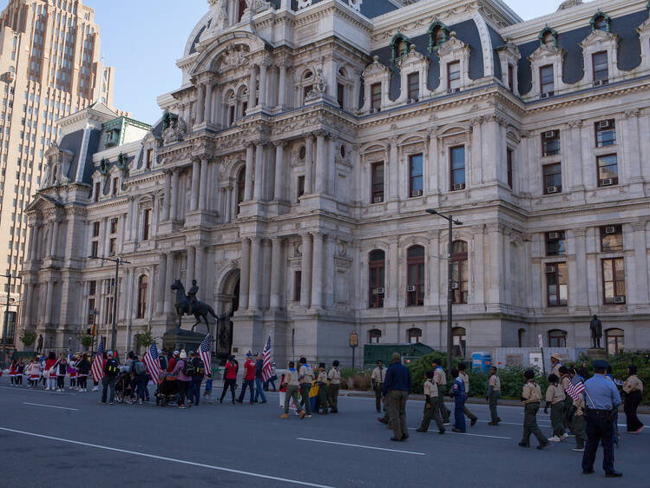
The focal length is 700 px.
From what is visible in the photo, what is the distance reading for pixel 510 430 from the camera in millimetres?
18988

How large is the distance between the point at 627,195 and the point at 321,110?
20159mm

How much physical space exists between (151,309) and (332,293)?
23.5 meters

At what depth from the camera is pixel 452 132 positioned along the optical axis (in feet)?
150

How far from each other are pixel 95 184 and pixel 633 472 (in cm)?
7466

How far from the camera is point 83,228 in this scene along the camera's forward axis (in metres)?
78.7

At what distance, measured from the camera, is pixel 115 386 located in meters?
26.4

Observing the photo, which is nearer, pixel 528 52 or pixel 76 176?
pixel 528 52

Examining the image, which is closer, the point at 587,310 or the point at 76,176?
the point at 587,310

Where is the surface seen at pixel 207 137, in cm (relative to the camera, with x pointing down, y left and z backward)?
(-818, 902, -5374)

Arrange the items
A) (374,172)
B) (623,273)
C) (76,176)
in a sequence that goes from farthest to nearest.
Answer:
(76,176) → (374,172) → (623,273)

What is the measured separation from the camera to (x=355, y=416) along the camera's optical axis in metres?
22.7

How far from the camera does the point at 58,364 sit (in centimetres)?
3374

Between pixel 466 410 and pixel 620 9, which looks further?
pixel 620 9

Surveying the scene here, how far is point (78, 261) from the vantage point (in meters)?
77.9

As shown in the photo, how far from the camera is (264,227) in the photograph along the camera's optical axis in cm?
4887

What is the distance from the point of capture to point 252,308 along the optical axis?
47184 millimetres

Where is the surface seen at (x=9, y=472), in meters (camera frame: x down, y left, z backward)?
(3.53, 4.87, -10.76)

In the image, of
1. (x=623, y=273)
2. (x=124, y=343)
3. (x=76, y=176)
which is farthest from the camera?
(x=76, y=176)

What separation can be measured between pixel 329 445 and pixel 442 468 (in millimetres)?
3228

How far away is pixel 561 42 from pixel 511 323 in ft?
63.7

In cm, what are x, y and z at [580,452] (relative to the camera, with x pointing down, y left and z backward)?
(452, -552, -1511)

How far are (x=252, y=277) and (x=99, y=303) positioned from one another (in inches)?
1295
